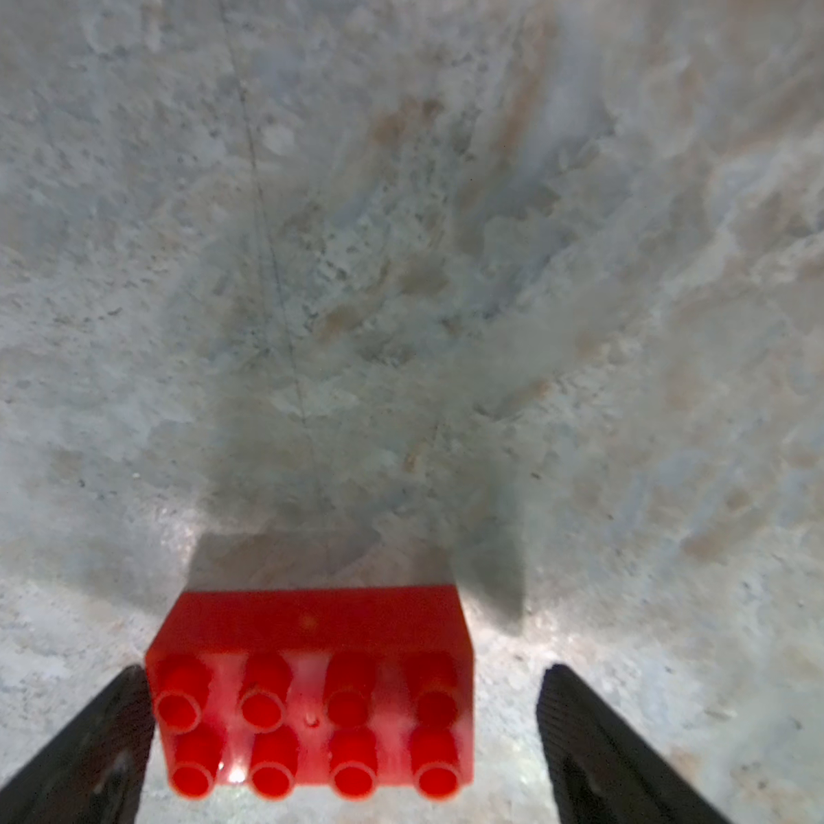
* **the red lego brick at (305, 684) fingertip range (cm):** 1.2
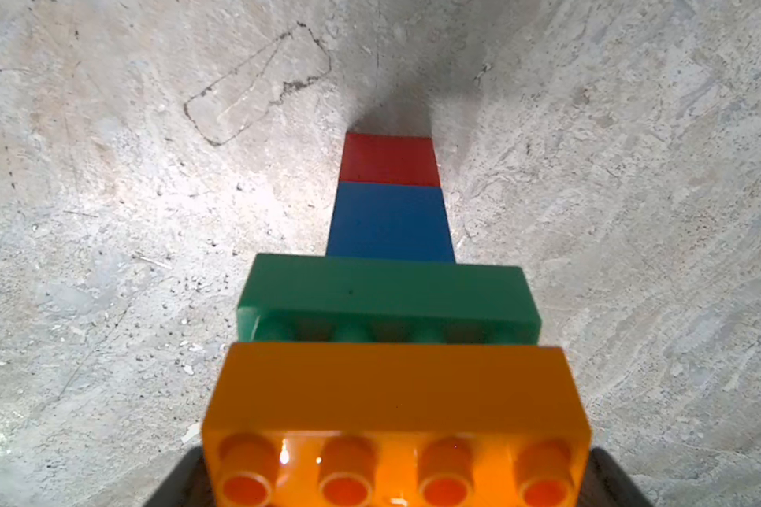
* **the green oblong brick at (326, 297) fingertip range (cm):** 3.5
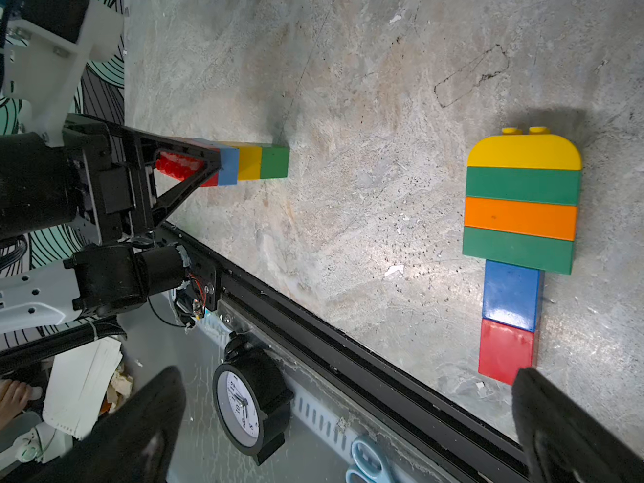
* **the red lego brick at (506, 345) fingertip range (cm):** 16.8
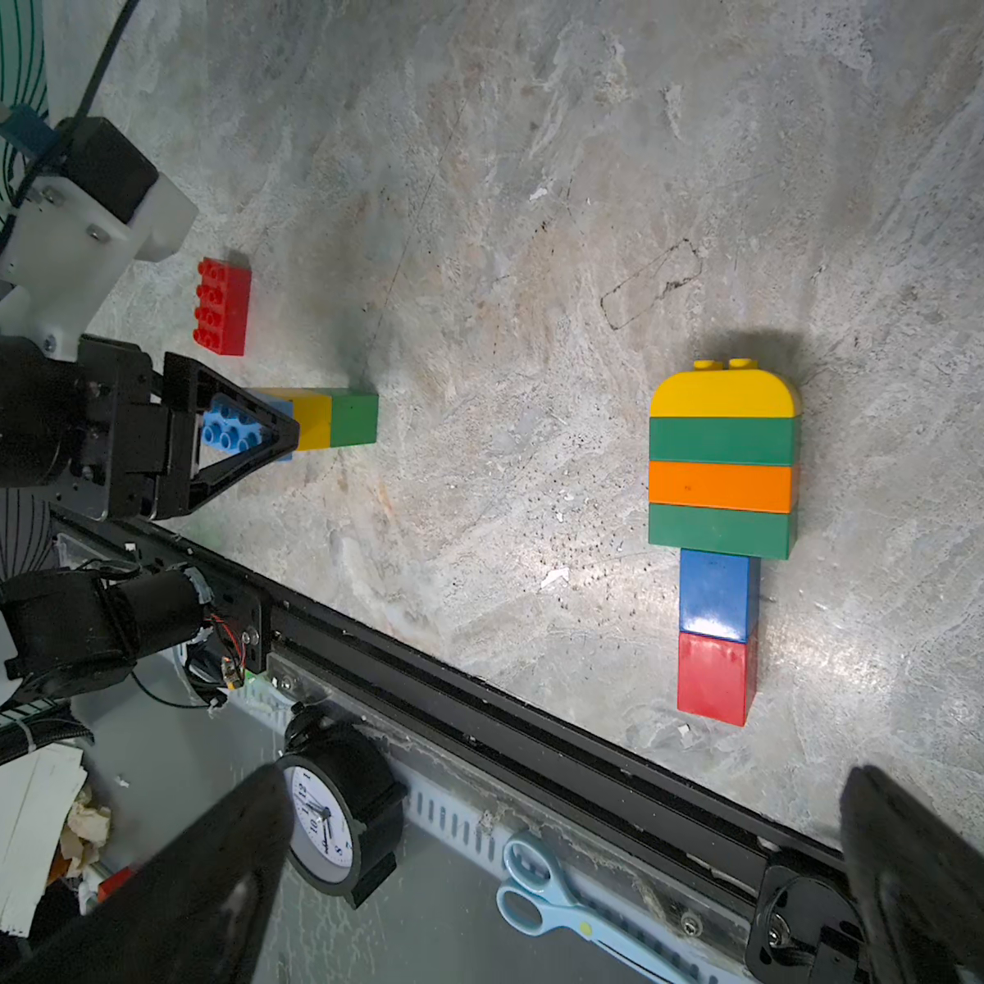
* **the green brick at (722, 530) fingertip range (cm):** 17.5
